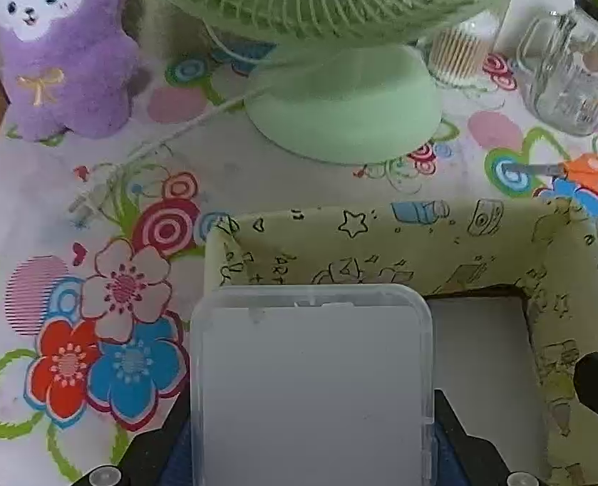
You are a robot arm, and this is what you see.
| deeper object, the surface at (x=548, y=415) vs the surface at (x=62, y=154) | the surface at (x=62, y=154) |
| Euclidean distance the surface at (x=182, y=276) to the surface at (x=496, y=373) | 21 cm |
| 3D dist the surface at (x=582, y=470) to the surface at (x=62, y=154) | 45 cm |
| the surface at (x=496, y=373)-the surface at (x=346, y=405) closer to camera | the surface at (x=346, y=405) |
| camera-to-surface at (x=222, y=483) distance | 9 cm |
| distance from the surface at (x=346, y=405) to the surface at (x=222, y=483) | 3 cm |
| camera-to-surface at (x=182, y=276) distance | 29 cm |
